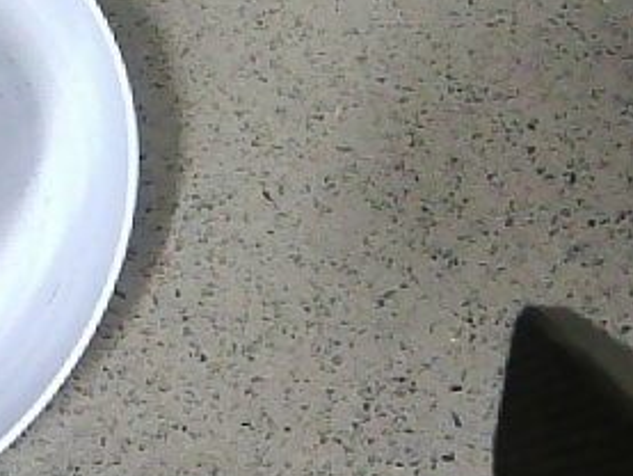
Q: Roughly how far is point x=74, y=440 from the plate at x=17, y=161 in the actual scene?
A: 90 millimetres
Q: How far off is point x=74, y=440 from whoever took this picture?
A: 348 millimetres
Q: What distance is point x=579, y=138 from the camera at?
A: 384 millimetres
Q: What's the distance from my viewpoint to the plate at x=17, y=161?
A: 362 millimetres
